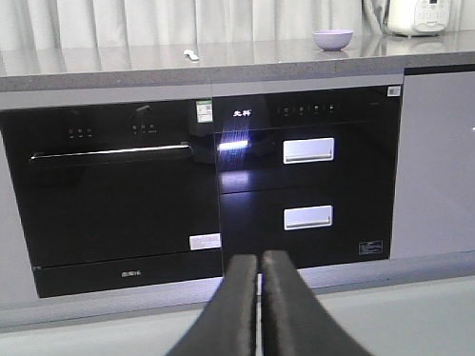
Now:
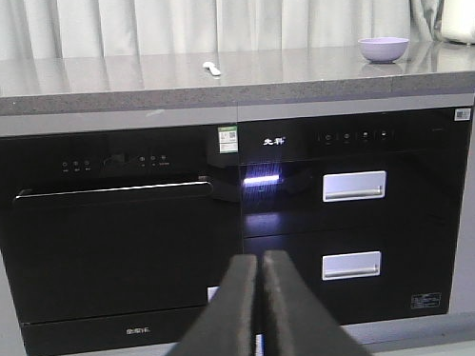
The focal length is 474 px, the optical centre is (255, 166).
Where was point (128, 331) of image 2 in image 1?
[123, 274]
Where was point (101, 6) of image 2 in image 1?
[95, 3]
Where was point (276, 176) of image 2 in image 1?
[245, 142]
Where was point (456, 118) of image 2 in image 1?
[389, 94]
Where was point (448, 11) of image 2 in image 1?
[393, 9]
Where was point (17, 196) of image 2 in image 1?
[32, 157]
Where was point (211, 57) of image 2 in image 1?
[191, 47]
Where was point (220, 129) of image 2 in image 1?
[197, 103]
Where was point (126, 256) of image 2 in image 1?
[121, 209]
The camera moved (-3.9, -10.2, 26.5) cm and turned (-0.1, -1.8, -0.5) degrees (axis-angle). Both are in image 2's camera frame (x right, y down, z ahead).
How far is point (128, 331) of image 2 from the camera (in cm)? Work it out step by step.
Match in image 1: (123, 274)
Lens distortion: small
Corrected for the turn = (123, 274) rotated by (0.1, 1.8, 0.5) degrees = (138, 271)
Disparity in y = 271 − 331 = -60 px
Pixels from centre = 271 − 166 = 105 px
Depth = (focal length × move down − pixels from centre × move ahead) / disparity = (474 × (-10.2) − 105 × 26.5) / (-60) = (-4834.8 − 2782.5) / (-60) = -7617.3 / (-60) = 127.0 cm
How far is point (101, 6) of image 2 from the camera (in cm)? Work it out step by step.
Match in image 1: (95, 3)
Lens distortion: small
Corrected for the turn = (95, 3) rotated by (0.1, 1.8, 0.5) degrees = (113, 2)
Disparity in x = 113 − 101 = 12 px
Pixels from centre = 113 − 255 = -142 px
Depth = (focal length × move right − pixels from centre × move ahead) / disparity = (474 × (-3.9) − (-142) × 26.5) / 12 = (-1848.6 − (-3763)) / 12 = 1914.4 / 12 = 159.5 cm
